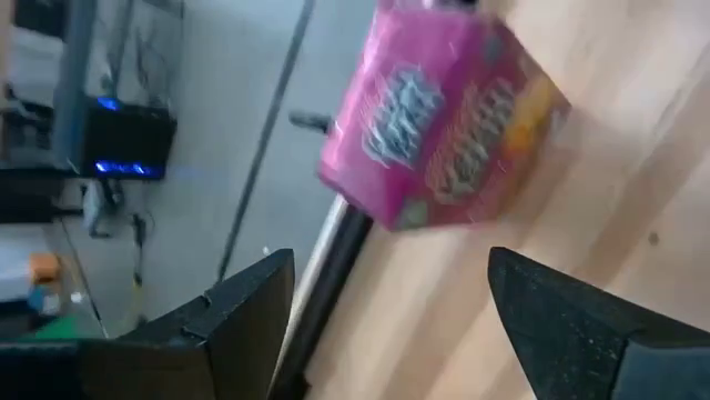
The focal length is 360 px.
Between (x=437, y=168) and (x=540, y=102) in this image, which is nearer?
(x=437, y=168)

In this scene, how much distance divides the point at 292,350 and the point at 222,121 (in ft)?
6.705

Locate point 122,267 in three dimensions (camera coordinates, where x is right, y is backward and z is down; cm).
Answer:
(-212.7, -316.6, 59.6)

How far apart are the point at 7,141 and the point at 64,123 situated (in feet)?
2.007

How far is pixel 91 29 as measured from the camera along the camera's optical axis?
229.7 centimetres

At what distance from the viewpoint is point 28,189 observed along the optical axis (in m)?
3.307

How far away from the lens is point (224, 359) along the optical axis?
63 mm

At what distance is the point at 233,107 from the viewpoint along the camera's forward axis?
2034mm

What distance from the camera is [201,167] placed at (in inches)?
89.90

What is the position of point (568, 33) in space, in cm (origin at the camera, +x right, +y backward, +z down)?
(11.2, -19.3, -9.0)

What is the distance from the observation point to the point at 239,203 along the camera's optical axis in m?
2.009

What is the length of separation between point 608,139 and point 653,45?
1.83 inches

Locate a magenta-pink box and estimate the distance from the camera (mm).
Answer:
(445, 122), 114 mm

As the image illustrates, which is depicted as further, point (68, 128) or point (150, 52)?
point (150, 52)

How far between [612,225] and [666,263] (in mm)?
27

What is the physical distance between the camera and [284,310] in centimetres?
9.4

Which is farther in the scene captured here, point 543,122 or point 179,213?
point 179,213

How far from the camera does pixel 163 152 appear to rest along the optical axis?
2.668 meters
